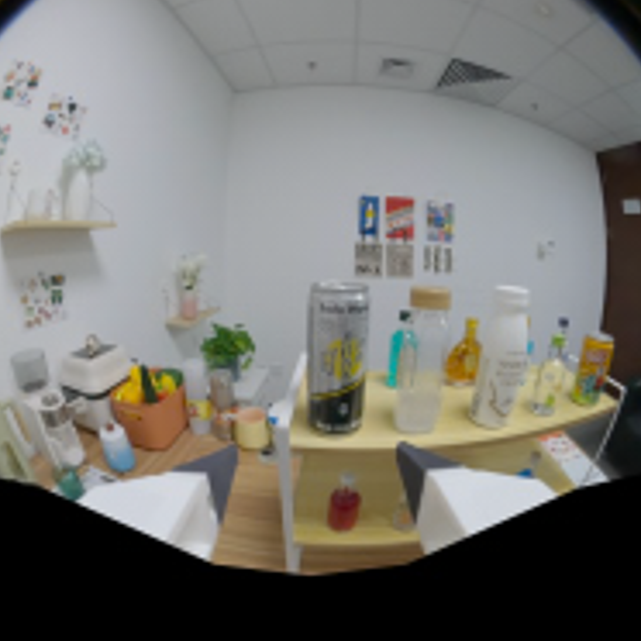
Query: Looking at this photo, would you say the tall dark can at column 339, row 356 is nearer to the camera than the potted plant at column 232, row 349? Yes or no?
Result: yes
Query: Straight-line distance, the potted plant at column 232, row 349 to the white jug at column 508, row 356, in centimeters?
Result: 133.0 centimetres
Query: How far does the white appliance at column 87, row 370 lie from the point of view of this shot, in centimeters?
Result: 59.7 centimetres
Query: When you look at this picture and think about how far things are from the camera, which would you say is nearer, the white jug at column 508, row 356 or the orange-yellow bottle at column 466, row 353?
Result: the white jug
